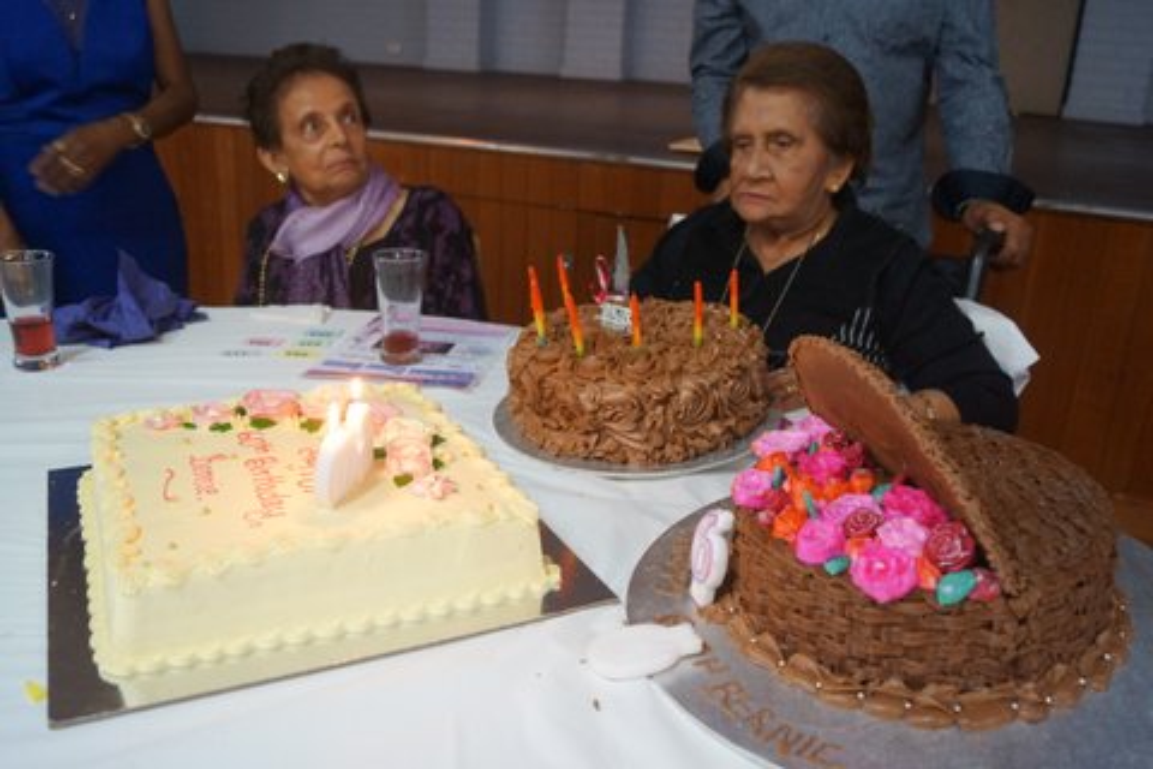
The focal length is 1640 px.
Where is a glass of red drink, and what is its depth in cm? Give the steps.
Location: (399, 301)
Edge pixels: (399, 248), (399, 364)
Size in the image = 364 − 248 = 116 px
Actual size ≈ 12.1 cm
Depth = focal length × actual size ÷ size in the image = 1640 × 12.1 ÷ 116 = 171.1 cm
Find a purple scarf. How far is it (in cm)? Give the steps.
Location: (335, 219)
Edge pixels: (272, 251), (399, 186)
Size in the image = √((399 − 272)² + (251 − 186)²) = 143 px
Actual size ≈ 18.3 cm
Depth = focal length × actual size ÷ size in the image = 1640 × 18.3 ÷ 143 = 209.9 cm
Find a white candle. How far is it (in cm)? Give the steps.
Location: (344, 452)
Edge pixels: (330, 505), (359, 402)
Size in the image = √((359 − 330)² + (505 − 402)²) = 107 px
Actual size ≈ 8.3 cm
Depth = focal length × actual size ÷ size in the image = 1640 × 8.3 ÷ 107 = 127.2 cm
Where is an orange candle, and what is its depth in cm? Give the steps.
Location: (536, 303)
Edge pixels: (532, 265), (541, 342)
Size in the image = √((541 − 532)² + (342 − 265)²) = 78 px
Actual size ≈ 7.3 cm
Depth = focal length × actual size ÷ size in the image = 1640 × 7.3 ÷ 78 = 153.5 cm
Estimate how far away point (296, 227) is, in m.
2.113
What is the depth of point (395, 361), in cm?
174.0
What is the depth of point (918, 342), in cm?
171.3
